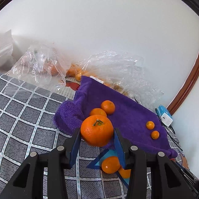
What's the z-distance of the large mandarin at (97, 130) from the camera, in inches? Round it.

The large mandarin at (97, 130) sits about 4 inches away.

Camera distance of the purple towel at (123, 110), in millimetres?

About 322 millimetres from the camera.

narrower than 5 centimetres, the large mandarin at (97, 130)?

yes

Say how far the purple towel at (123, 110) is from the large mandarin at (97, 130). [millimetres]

They're about 240 millimetres apart.

